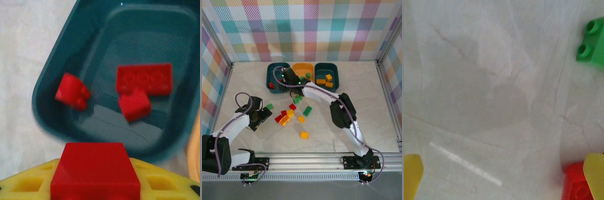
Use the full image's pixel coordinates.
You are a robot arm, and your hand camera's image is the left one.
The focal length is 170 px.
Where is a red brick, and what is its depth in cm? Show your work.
Position in the image: (94, 170)
Opposite edges: (54, 174), (136, 174)
Span in the image = 136 - 54 = 82 px
Actual span ≈ 3.0 cm
Depth = focal length · actual span / span in the image = 170 · 3.0 / 82 = 6.2 cm
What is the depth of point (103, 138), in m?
0.216
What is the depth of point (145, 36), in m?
0.246
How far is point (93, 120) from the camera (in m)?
0.228
